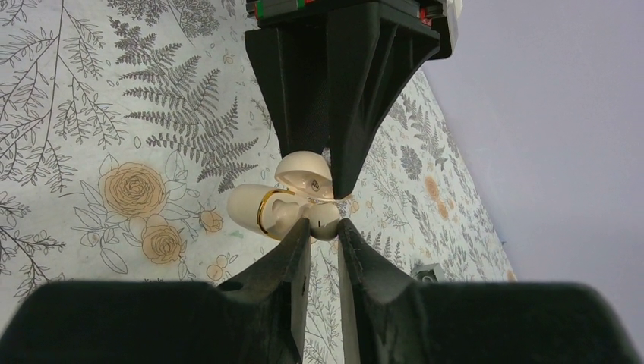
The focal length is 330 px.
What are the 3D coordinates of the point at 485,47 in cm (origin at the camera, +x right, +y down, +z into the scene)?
(28.7, -24.8, 58.3)

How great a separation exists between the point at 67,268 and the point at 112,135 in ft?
0.296

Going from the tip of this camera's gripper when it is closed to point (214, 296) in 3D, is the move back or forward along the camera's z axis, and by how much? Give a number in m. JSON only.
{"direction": "back", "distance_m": 0.110}

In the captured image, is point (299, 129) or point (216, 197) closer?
point (299, 129)

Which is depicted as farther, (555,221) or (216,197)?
(555,221)

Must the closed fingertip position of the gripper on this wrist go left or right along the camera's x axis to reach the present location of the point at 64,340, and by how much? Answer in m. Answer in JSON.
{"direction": "left", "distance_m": 0.024}

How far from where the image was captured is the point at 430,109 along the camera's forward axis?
62.0 centimetres

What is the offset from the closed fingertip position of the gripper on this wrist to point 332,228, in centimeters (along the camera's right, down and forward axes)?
(0.4, 0.1, -0.5)

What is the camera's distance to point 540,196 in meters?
0.603

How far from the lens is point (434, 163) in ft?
1.843

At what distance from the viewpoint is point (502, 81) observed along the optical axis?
1.916ft

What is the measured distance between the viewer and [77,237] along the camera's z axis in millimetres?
192

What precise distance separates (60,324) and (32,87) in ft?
0.790

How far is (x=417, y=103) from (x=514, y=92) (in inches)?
6.78

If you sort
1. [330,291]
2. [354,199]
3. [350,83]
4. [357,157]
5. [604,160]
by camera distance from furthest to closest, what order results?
[604,160], [354,199], [330,291], [357,157], [350,83]

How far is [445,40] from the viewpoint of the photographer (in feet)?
0.733

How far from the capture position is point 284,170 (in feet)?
0.496

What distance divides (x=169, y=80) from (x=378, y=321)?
277 millimetres

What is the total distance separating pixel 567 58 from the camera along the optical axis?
0.517 metres

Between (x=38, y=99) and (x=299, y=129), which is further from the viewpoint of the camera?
(x=38, y=99)

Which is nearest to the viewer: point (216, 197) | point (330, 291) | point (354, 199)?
point (216, 197)

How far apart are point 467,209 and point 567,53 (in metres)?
0.295

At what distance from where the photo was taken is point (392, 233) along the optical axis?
412mm

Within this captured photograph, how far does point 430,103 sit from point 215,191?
499 mm

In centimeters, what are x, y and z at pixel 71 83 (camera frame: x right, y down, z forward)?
(-16.9, -6.8, 21.5)

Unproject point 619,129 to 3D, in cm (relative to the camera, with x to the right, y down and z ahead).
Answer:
(45.8, -8.8, 50.6)

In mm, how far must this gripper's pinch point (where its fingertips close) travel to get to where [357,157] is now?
36
